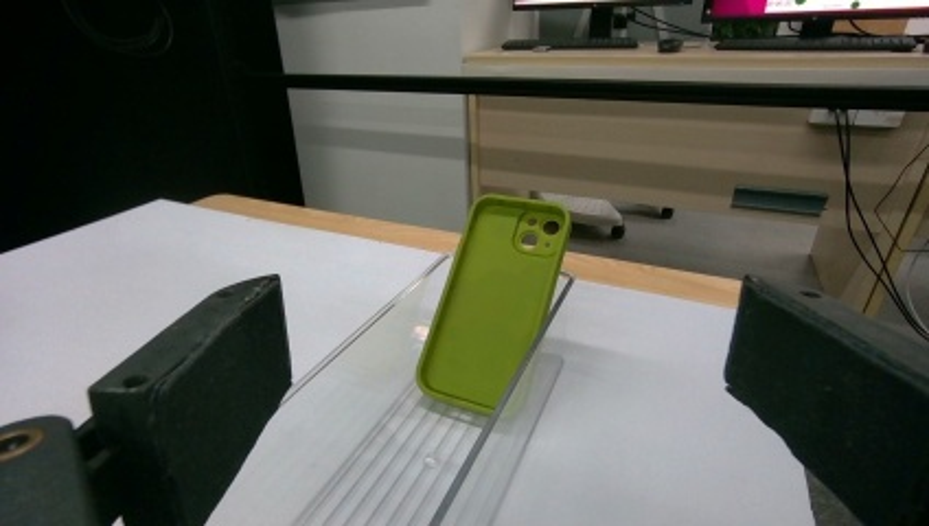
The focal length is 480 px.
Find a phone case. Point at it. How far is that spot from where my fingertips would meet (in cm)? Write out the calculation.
Where the fingertips would meet: at (501, 289), depth ≈ 11.2 cm
Phone case: at (498, 290), depth ≈ 33.4 cm
Ahead = object depth − fingertip depth = 33.4 − 11.2 = 22.2 cm
Right of the fingertips ≈ 1.6 cm
Down from the fingertips ≈ 1.3 cm
Distance = √(ahead² + right² + down²) = √(22.2² + 1.6² + 1.3²) = 22.3 cm
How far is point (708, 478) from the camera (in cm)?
26.1
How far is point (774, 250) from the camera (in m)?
1.82
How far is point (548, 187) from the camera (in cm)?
154.4
